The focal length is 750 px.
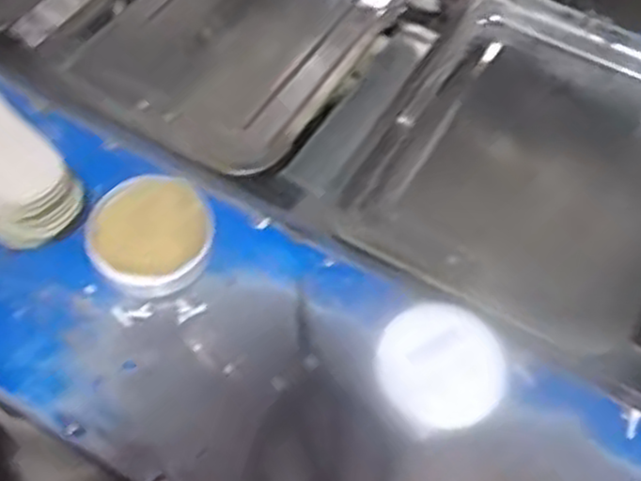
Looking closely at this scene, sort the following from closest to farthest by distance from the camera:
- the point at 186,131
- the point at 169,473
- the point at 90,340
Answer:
the point at 169,473, the point at 90,340, the point at 186,131

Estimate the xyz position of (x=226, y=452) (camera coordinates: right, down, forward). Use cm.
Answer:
(-7.1, 16.1, 57.3)

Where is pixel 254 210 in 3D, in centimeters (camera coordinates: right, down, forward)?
(-6.0, -2.7, 68.7)

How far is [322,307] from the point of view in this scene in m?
0.642

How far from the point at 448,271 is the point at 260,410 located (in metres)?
0.190

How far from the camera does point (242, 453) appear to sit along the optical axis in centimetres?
57.2

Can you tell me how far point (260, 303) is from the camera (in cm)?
64.6

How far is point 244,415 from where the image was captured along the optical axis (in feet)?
1.939

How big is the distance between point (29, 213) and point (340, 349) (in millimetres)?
275

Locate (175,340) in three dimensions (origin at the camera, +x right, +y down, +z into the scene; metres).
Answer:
(-0.119, 0.083, 0.624)

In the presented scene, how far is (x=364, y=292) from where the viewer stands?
0.644m

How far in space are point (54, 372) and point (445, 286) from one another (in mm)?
324

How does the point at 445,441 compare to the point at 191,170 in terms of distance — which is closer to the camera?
the point at 445,441

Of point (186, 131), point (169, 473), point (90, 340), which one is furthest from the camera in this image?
point (186, 131)

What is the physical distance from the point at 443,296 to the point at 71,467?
772mm

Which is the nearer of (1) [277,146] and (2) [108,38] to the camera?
(1) [277,146]

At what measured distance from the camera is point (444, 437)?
572 millimetres

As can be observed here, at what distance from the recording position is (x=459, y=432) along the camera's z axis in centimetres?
57.3

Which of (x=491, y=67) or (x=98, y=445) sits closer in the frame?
(x=98, y=445)

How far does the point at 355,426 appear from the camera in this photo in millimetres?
576

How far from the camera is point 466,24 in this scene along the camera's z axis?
77.0cm

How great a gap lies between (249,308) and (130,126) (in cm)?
21.4

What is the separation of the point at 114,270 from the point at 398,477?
286 millimetres
